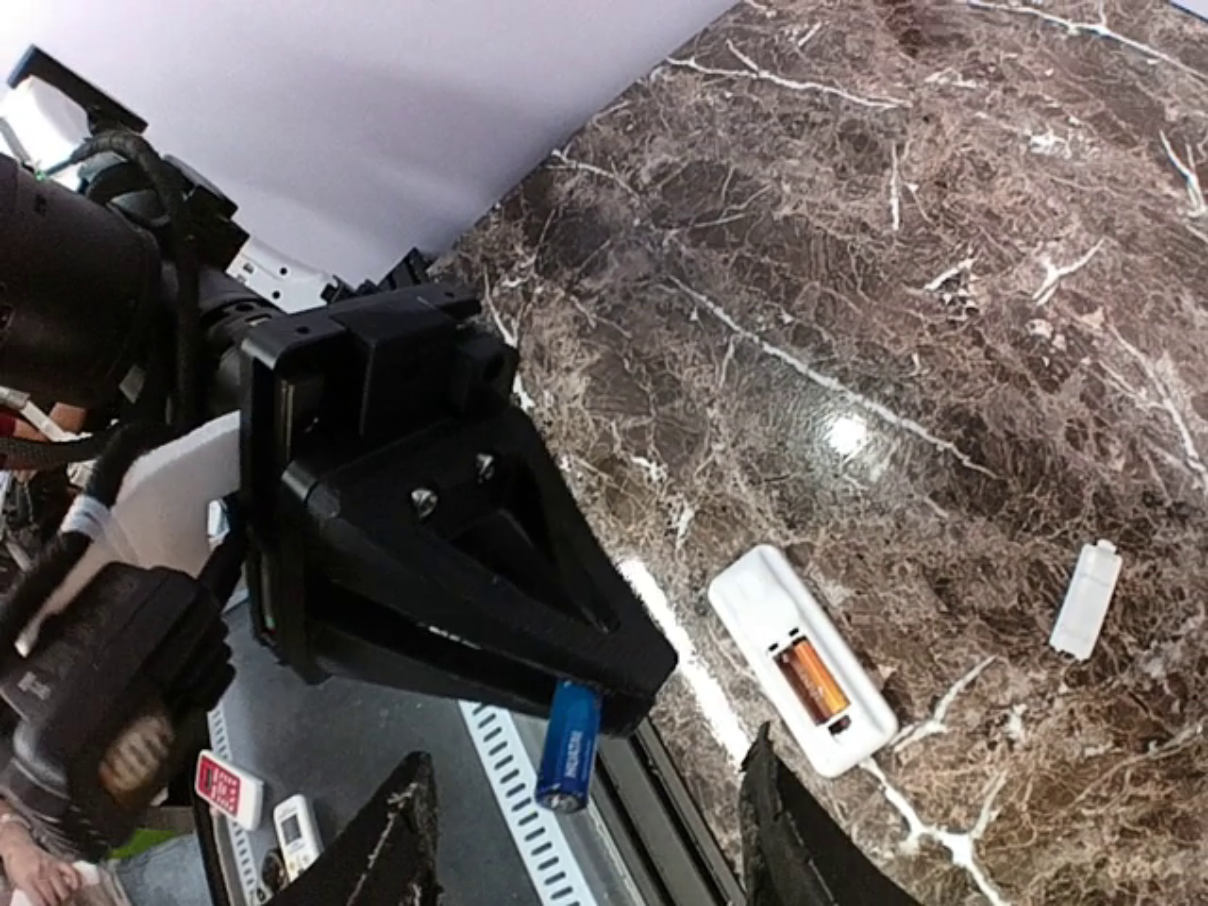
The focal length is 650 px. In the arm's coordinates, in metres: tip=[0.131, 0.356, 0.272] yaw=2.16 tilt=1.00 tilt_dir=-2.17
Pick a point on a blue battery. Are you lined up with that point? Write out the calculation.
Blue battery: pixel (569, 759)
Where the gripper would land if lowered straight down: (840, 743)
Error right in the picture ≈ -0.014 m
Error up in the picture ≈ 0.003 m
Picture right, in the arm's axes = (cos(yaw), sin(yaw)) = (cos(2.16), sin(2.16)) = (-0.556, 0.831)
Picture up, in the arm's axes = (-sin(yaw), cos(yaw)) = (-0.831, -0.556)
Move = error right · picture right + error up · picture up = -0.014 · (-0.556, 0.831) + 0.003 · (-0.831, -0.556) = (0.005, -0.013) m
Target = tip + move = (0.131, 0.356) + (0.005, -0.013) = (0.136, 0.343) m
Length of the move = √(0.005² + (-0.013)²) = 0.014 m
Lined up (within 0.02 m)? 0.014 < 0.02, so yes
